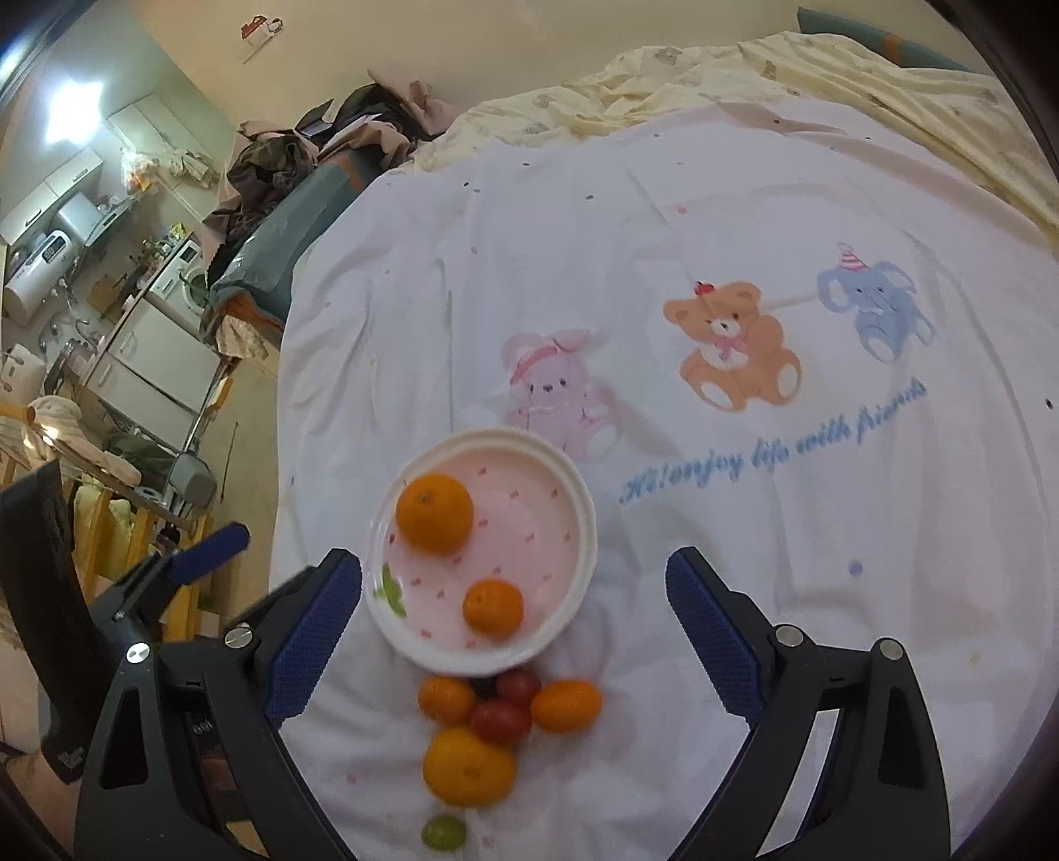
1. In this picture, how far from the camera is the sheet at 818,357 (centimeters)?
25.4
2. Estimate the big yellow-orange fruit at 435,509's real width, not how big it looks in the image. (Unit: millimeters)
61
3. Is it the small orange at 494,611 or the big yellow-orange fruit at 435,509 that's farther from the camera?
big yellow-orange fruit
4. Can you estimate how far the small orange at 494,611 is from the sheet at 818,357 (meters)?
0.313
